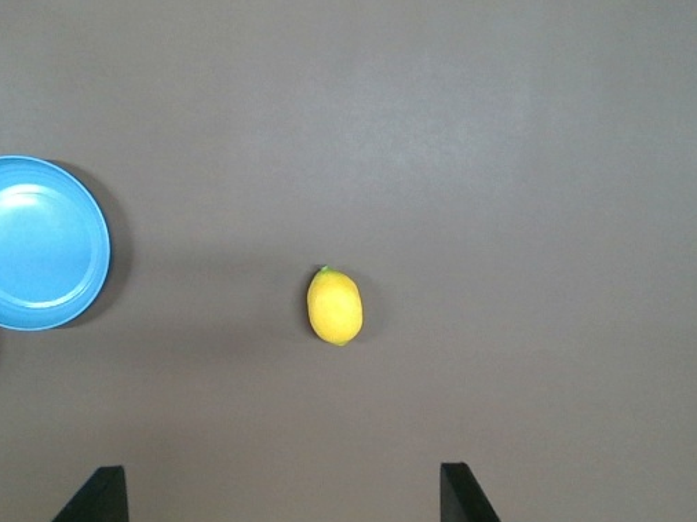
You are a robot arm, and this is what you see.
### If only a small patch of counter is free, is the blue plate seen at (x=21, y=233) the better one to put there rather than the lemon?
No

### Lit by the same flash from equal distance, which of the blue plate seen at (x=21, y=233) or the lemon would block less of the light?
The lemon

